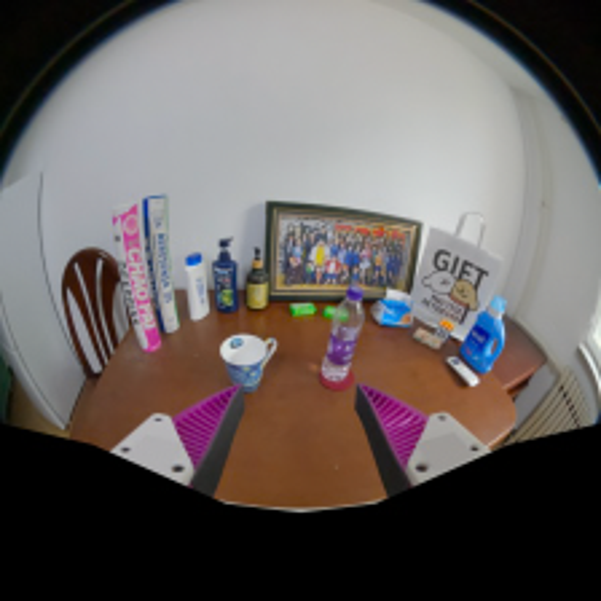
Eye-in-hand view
Q: Measure how far the cup at (245, 355) and the bottle at (342, 339) are from each other. In m, please. Just the number.
A: 0.206
Q: Depth reading at the cup at (245, 355), in m? Just the number.
A: 0.482
Q: Roughly how far is the bench at (296, 457) from point (398, 170) in the actual scene, in m? Just the number.
A: 0.966
Q: Distance between point (390, 261) and point (344, 328) please
In m, please. Just the number.
A: 0.539
Q: How far off is point (398, 170) from whoever took this picture, in m? Just the number.
A: 0.757
Q: I want to know how far point (344, 328) is from the camera. In m, please. Just the number.
A: 0.445
Q: So how far is point (181, 132) from point (124, 261), in m? Just the number.
A: 0.517
Q: How much is the distance from point (296, 156) to point (374, 301), in m? Just the number.
A: 0.621
